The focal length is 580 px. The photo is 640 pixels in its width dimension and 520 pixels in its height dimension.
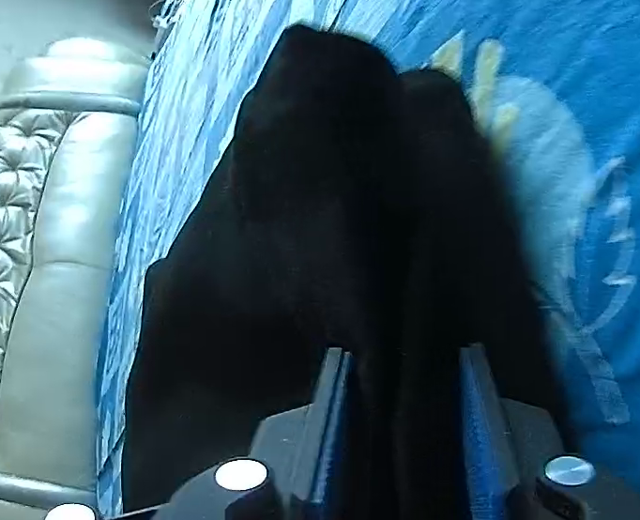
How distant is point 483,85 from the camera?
0.559 ft

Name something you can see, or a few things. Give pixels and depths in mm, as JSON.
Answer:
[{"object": "pants", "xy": [344, 230], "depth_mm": 141}]

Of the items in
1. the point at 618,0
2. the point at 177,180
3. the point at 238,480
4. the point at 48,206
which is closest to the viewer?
the point at 238,480

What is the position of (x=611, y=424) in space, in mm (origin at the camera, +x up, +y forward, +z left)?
(-36, 107, -60)

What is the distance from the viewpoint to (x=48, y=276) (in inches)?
58.75

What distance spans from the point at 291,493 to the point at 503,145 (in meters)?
0.115

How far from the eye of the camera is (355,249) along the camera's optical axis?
13.9cm

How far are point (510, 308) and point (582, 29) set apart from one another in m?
0.077

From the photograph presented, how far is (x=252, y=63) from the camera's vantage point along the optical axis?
1.681ft

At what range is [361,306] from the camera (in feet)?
0.444

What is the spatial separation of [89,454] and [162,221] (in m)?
0.740

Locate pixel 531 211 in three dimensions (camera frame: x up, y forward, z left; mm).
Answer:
(12, 142, -55)

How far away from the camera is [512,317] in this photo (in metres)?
0.131

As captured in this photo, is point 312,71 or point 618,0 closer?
point 618,0

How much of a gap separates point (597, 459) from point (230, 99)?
52.1 centimetres

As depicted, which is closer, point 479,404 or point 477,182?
point 479,404

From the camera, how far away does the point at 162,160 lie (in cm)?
107.8

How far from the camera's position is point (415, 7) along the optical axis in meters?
0.225
